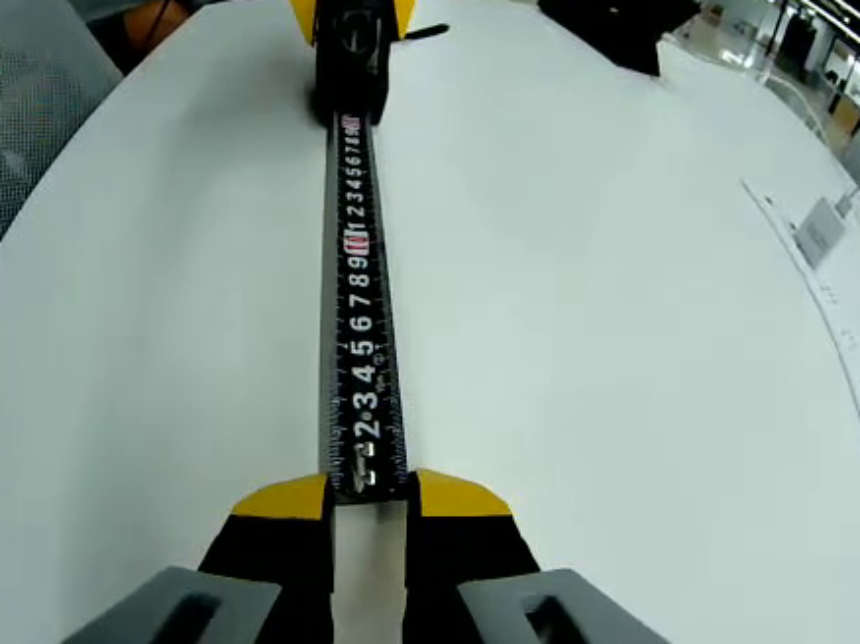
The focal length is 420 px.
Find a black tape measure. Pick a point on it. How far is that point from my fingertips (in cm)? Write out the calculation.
Where the fingertips would meet: pixel (385, 461), depth ≈ 12.5 cm
Black tape measure: pixel (364, 399), depth ≈ 13.4 cm
Forward = object depth − fingertip depth = 13.4 − 12.5 = 0.9 cm
Right of the fingertips ≈ -0.7 cm
Down from the fingertips ≈ -1.9 cm
Total distance = √(forward² + right² + down²) = √(0.9² + (-0.7)² + (-1.9)²) = 2.2 cm
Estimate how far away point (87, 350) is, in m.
0.15
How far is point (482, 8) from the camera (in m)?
0.48
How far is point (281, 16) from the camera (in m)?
0.43
